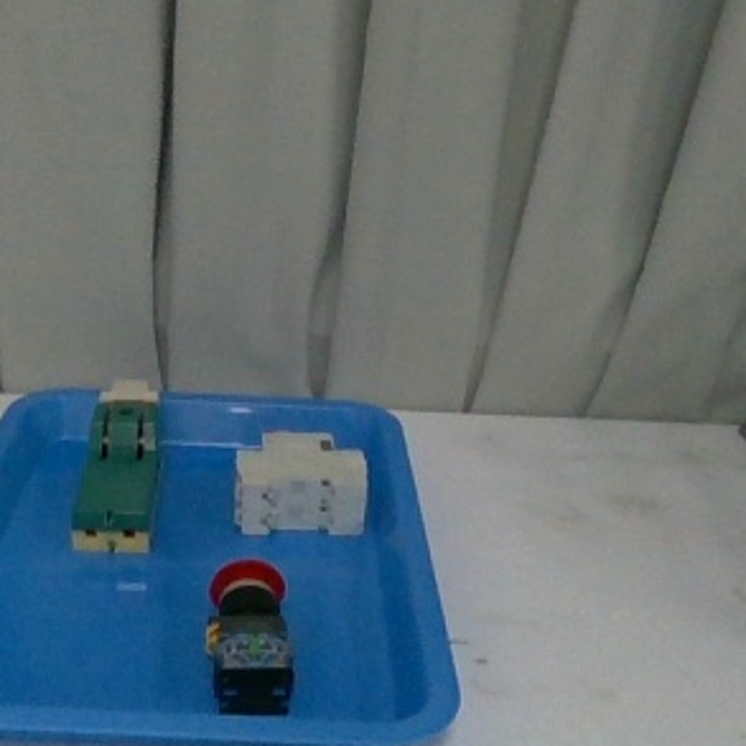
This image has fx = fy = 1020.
Q1. Tell me if the white blocky component located at 299,482 is wider than 3.1 cm. Return a boolean.
A1. true

Q2. How far is it from the green terminal block located at 110,520 over to the white blocky component located at 299,482?
A2. 11.1 cm

Q3. Before I do anything, I need to know how wide the green terminal block is.
A3. 4.1 cm

